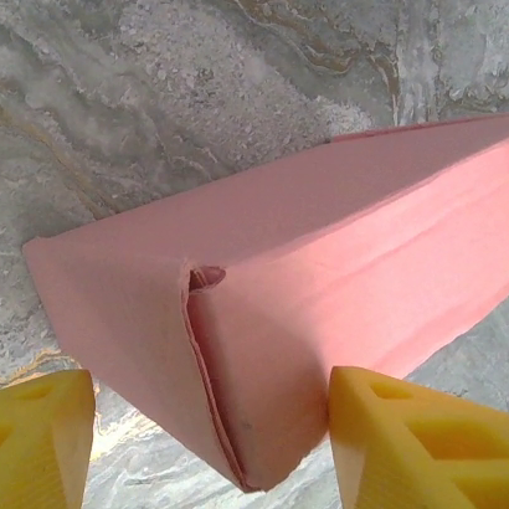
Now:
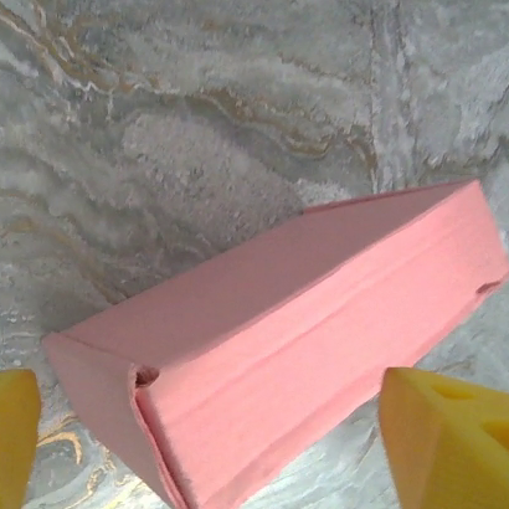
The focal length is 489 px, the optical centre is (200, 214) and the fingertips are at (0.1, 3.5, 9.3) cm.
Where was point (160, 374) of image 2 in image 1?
[225, 275]
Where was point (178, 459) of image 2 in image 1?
[235, 390]
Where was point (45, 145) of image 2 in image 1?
[22, 16]
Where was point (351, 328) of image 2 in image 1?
[434, 253]
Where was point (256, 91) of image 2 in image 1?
out of view
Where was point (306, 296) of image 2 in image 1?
[400, 204]
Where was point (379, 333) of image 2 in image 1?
[462, 263]
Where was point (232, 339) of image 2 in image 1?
[315, 243]
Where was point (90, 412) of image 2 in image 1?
[87, 339]
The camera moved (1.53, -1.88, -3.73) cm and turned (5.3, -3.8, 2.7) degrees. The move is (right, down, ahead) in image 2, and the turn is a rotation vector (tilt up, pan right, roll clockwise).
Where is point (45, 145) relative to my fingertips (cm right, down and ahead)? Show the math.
Match in image 1: (22, 16)
Lens distortion: small
Corrected for the turn = (22, 16) rotated by (-5.3, 3.8, -2.7) degrees = (55, 78)
Shift in y = 78 - 145 = -67 px
Pixels from centre = 78 - 214 = -136 px
Depth = (focal length × move down - pixels from centre × move ahead) / shift = (489 × (-1.88) - (-136) × (-3.73)) / (-67) = (-919.32 - 507.28) / (-67) = -1426.6 / (-67) = 21.3 cm
Right of the camera = (x - centre x) × depth / focal length = (45 - 200) × 21.3 / 489 = -6.8 cm
Down from the camera = (y - centre y) × depth / focal length = (145 - 214) × 21.3 / 489 = -3.0 cm
From the fingertips = (right, down, depth) - fingertips = (-6.8, -3.0, 21.3) - (0.1, 3.5, 9.3) = (-6.9, -6.5, 12.0) cm
Is that point where the fingertips would close? no
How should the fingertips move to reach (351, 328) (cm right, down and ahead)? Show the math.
Match in image 1: (434, 253)
Lens distortion: small
Corrected for the turn = (434, 253) rotated by (-5.3, 3.8, -2.7) degrees = (481, 289)
Shift in x = 481 - 351 = 130 px
Pixels from centre = 481 - 200 = 281 px
Depth = (focal length × move right - pixels from centre × move ahead) / shift = (489 × 1.53 - 281 × (-3.73)) / 130 = (748.17 - (-1048.13)) / 130 = 1796.3 / 130 = 13.8 cm
Right of the camera = (x - centre x) × depth / focal length = (351 - 200) × 13.8 / 489 = 4.3 cm
Down from the camera = (y - centre y) × depth / focal length = (328 - 214) × 13.8 / 489 = 3.2 cm
From the fingertips = (right, down, depth) - fingertips = (4.3, 3.2, 13.8) - (0.1, 3.5, 9.3) = (4.2, -0.3, 4.5) cm
Is that point where the fingertips would close? no
